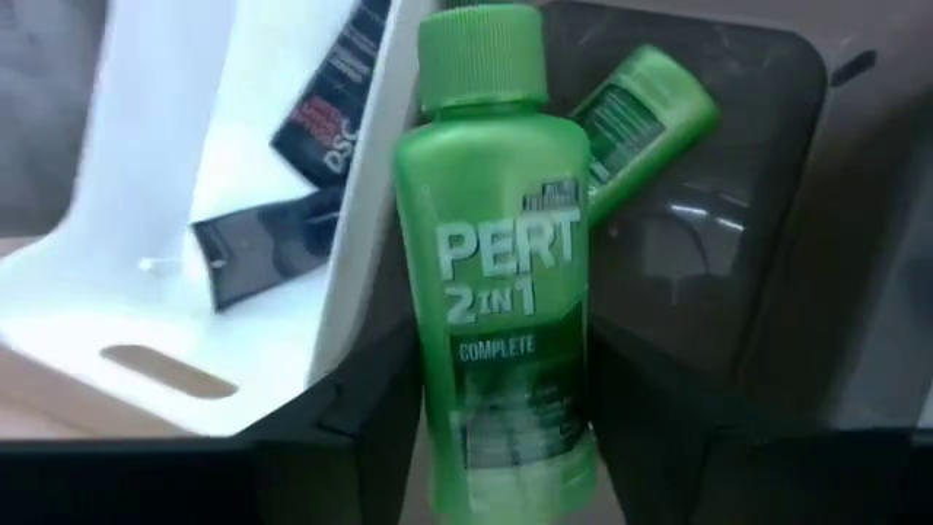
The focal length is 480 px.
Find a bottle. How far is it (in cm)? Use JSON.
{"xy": [490, 165], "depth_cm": 7.6}
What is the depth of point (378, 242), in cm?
15.5
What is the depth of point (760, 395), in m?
0.176
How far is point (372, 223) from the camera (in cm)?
14.8
